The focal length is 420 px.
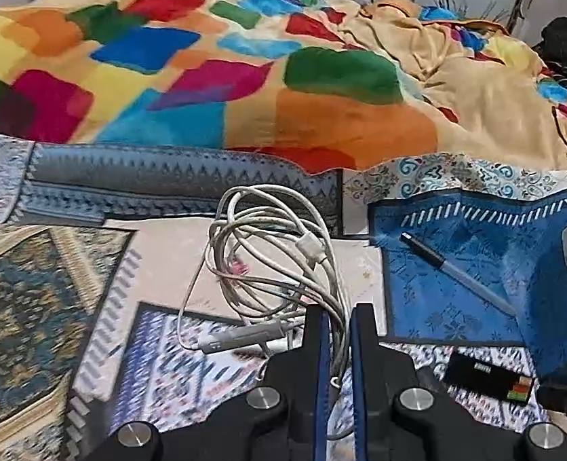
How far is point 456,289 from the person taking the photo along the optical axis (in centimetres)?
34.2

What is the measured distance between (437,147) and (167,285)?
314 millimetres

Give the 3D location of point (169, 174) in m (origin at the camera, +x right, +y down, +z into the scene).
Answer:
(-0.121, -0.058, 0.429)

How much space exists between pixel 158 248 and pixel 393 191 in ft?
0.792

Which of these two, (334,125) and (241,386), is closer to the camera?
(241,386)

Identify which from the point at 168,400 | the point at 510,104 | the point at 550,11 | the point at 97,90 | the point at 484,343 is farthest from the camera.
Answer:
the point at 550,11

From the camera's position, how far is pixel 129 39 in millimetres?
607

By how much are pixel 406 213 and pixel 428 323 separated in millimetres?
147

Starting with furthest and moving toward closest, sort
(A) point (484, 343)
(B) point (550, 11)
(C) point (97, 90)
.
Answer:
(B) point (550, 11)
(C) point (97, 90)
(A) point (484, 343)

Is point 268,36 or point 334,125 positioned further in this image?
point 268,36

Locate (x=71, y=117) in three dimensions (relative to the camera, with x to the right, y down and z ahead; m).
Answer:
(-0.284, -0.143, 0.486)

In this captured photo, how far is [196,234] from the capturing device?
0.361 metres

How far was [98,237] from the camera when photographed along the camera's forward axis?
346 mm

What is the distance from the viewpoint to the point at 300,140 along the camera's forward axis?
1.408 ft

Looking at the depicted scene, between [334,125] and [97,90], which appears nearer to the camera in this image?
[334,125]

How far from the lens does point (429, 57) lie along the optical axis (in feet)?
2.734

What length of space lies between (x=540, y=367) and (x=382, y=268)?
17.7cm

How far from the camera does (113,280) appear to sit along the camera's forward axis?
1.040ft

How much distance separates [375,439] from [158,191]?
0.406 meters

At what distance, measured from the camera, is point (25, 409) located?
23.3cm

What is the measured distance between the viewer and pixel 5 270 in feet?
1.029

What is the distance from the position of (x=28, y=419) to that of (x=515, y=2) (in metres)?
2.479

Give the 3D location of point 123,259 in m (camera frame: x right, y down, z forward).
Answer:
(-0.135, 0.024, 0.332)
